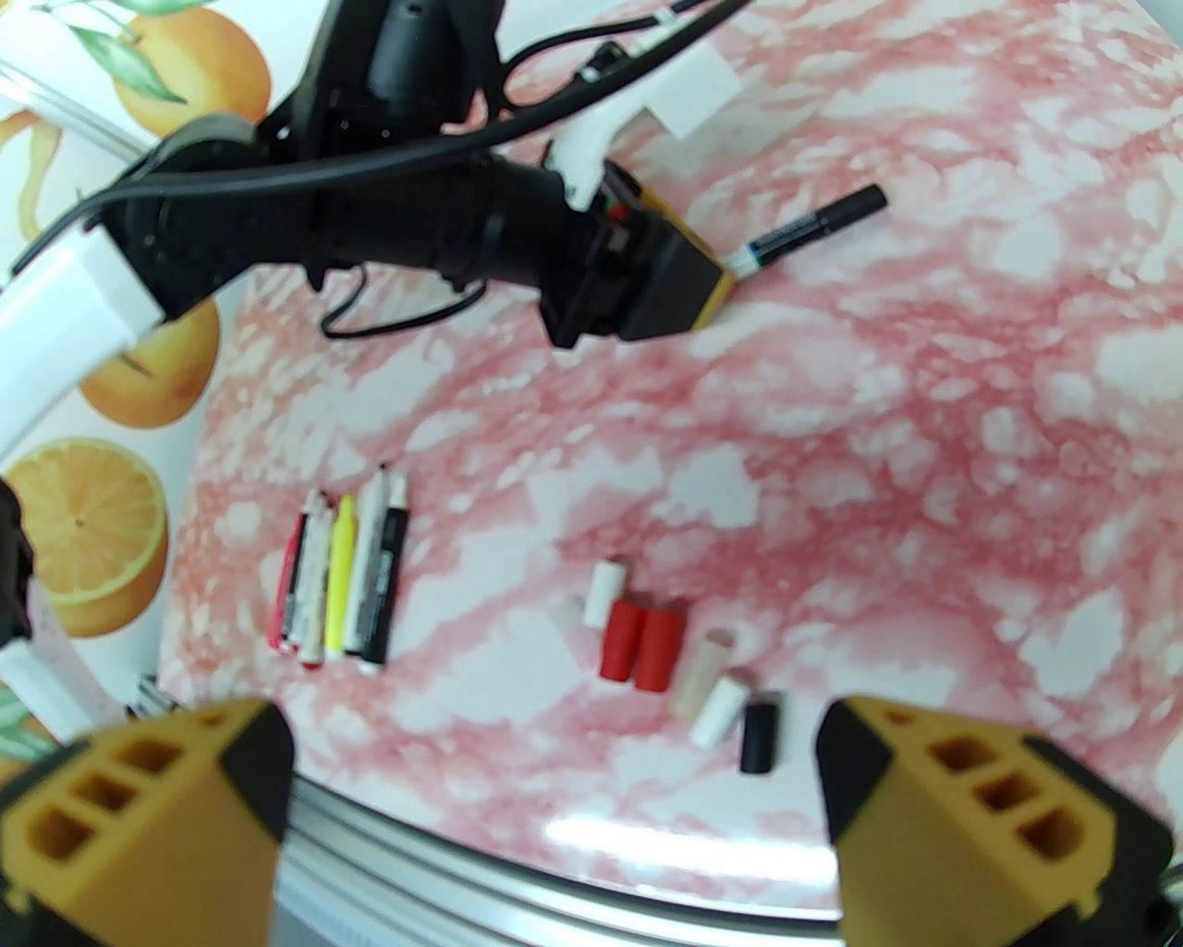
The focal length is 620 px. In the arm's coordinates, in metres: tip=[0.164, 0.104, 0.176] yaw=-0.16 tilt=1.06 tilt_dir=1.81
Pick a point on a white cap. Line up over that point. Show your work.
White cap: at (728, 698)
Going straight down, the gripper lands at: (809, 718)
Error right in the image ≈ -0.031 m
Error up in the image ≈ 0.013 m
Image right, in the arm's axes = (cos(yaw), sin(yaw)) = (cos(-0.16), sin(-0.16)) = (0.987, -0.159)
Image up, in the arm's axes = (-sin(yaw), cos(yaw)) = (0.159, 0.987)
Move = error right × image right + error up × image up = -0.031 × (0.987, -0.159) + 0.013 × (0.159, 0.987) = (-0.029, 0.018) m
Target = tip + move = (0.164, 0.104) + (-0.029, 0.018) = (0.135, 0.122) m
Distance to move = √((-0.029)² + 0.018²) = 0.034 m
Lined up before moving (within 0.02 m)? 0.034 ≥ 0.02, so no
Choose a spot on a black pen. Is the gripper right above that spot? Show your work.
Black pen: at (375, 639)
Going straight down, the gripper lands at: (809, 718)
Error right in the image ≈ -0.260 m
Error up in the image ≈ 0.057 m
Image right, in the arm's axes = (cos(yaw), sin(yaw)) = (cos(-0.16), sin(-0.16)) = (0.987, -0.159)
Image up, in the arm's axes = (-sin(yaw), cos(yaw)) = (0.159, 0.987)
Move = error right × image right + error up × image up = -0.260 × (0.987, -0.159) + 0.057 × (0.159, 0.987) = (-0.248, 0.098) m
Target = tip + move = (0.164, 0.104) + (-0.248, 0.098) = (-0.084, 0.202) m
Distance to move = √((-0.248)² + 0.098²) = 0.267 m
Lined up (within 0.02 m)? 0.267 ≥ 0.02, so no
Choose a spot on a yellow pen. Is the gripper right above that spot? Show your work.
Yellow pen: at (347, 527)
Going straight down, the gripper lands at: (809, 718)
Error right in the image ≈ -0.301 m
Error up in the image ≈ 0.140 m
Image right, in the arm's axes = (cos(yaw), sin(yaw)) = (cos(-0.16), sin(-0.16)) = (0.987, -0.159)
Image up, in the arm's axes = (-sin(yaw), cos(yaw)) = (0.159, 0.987)
Move = error right × image right + error up × image up = -0.301 × (0.987, -0.159) + 0.140 × (0.159, 0.987) = (-0.275, 0.186) m
Target = tip + move = (0.164, 0.104) + (-0.275, 0.186) = (-0.111, 0.290) m
Distance to move = √((-0.275)² + 0.186²) = 0.332 m
Lined up (within 0.02 m)? 0.332 ≥ 0.02, so no
